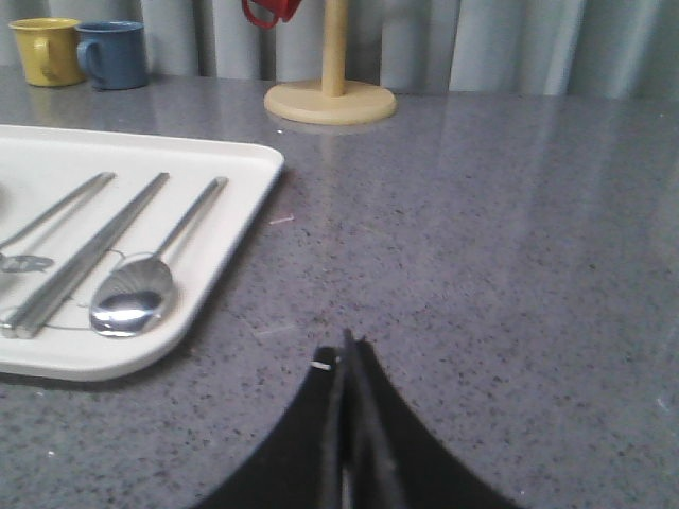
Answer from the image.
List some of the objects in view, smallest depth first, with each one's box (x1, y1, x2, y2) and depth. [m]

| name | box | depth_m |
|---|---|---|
| metal spoon | [89, 177, 227, 337] | 0.256 |
| metal spoon | [0, 172, 116, 273] | 0.293 |
| white tray | [0, 125, 283, 381] | 0.410 |
| yellow mug | [10, 18, 86, 87] | 0.591 |
| blue mug | [75, 21, 149, 90] | 0.599 |

